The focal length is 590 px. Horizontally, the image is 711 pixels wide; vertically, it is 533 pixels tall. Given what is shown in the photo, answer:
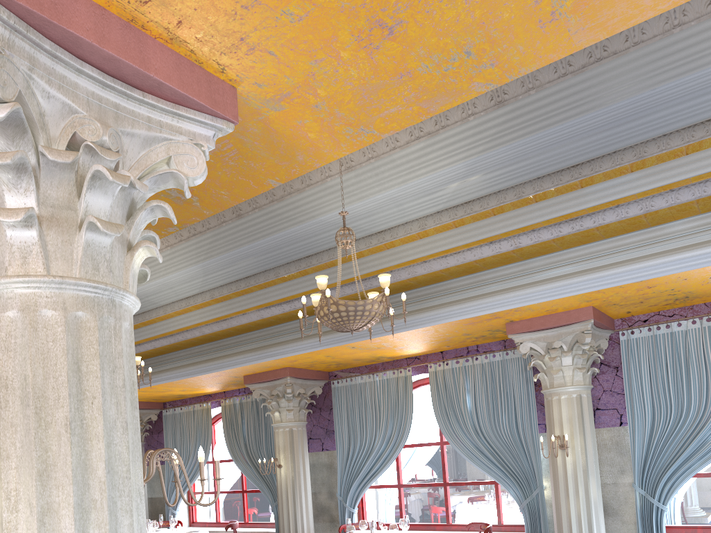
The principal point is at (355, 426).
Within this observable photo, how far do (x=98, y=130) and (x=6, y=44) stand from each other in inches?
13.5

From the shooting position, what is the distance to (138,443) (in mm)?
2298

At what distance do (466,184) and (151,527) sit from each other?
26.4 ft

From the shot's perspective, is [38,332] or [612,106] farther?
[612,106]

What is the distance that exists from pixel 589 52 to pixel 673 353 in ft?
12.5

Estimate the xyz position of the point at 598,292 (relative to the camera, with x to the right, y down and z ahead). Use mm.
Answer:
(2558, -1410, 6267)

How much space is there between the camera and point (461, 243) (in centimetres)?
641

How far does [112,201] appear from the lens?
216cm

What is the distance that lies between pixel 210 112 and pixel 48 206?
29.7 inches

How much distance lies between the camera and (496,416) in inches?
338

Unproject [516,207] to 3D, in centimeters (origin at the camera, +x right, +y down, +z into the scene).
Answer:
(163, -220, 599)

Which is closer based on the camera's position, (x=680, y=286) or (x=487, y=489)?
(x=680, y=286)

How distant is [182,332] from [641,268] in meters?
6.62

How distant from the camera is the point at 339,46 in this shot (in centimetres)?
225

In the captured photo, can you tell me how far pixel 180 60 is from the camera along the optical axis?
2.23m

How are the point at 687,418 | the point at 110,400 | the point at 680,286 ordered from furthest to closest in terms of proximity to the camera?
the point at 687,418 → the point at 680,286 → the point at 110,400

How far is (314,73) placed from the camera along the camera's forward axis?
94.6 inches

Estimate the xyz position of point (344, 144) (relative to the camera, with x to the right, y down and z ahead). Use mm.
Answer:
(-57, -1401, 2957)

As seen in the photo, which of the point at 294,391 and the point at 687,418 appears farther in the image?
the point at 294,391

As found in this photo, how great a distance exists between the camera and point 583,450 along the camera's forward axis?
7.22 metres

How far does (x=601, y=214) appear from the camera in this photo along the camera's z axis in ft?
18.8

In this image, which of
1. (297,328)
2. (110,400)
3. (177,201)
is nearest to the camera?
(110,400)

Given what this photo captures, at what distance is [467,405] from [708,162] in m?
4.49
